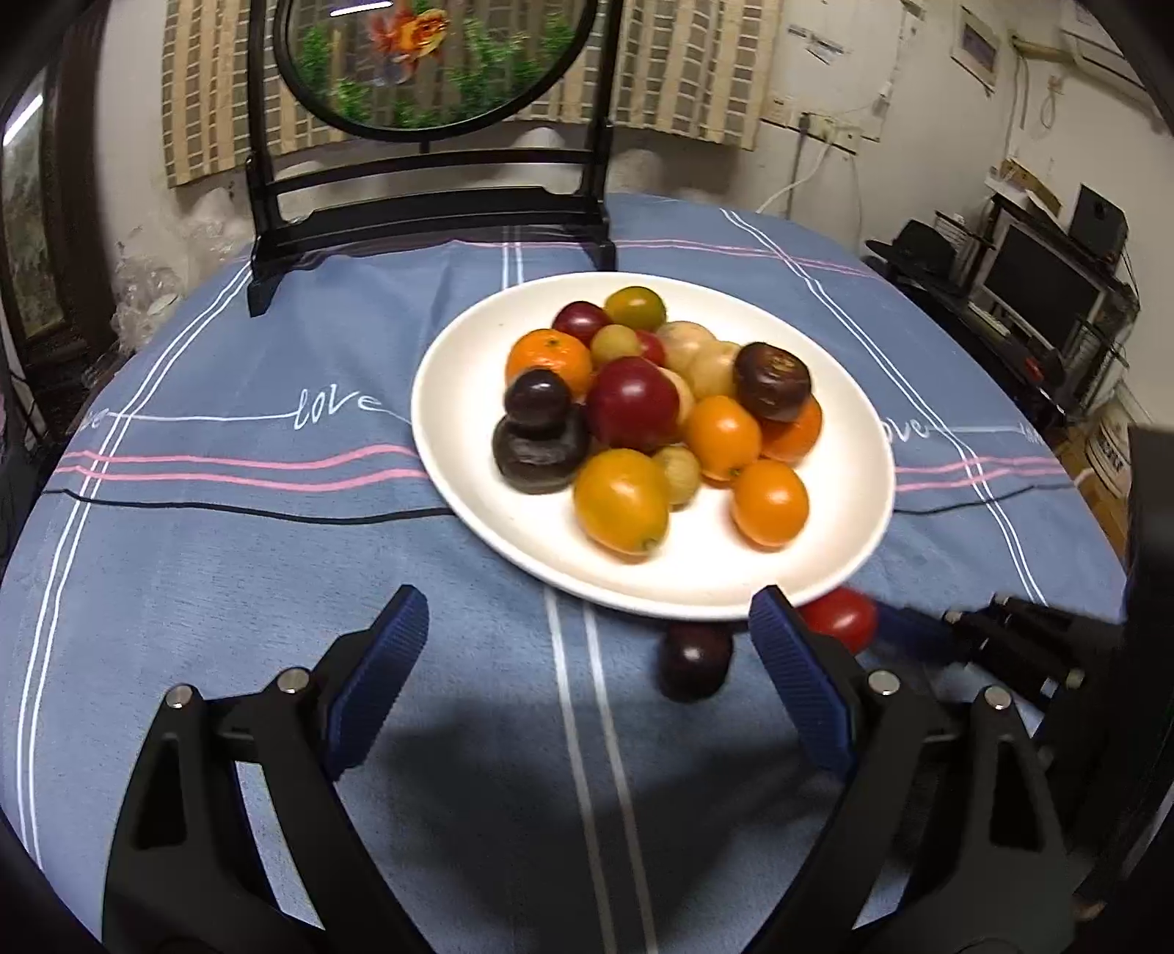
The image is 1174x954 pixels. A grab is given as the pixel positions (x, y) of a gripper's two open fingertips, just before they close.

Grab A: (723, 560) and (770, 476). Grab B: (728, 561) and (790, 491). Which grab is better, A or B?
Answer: B

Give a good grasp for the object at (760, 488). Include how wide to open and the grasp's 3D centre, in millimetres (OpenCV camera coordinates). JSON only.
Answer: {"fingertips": [[676, 512], [831, 520]], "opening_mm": 81, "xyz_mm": [79, 24, 195]}

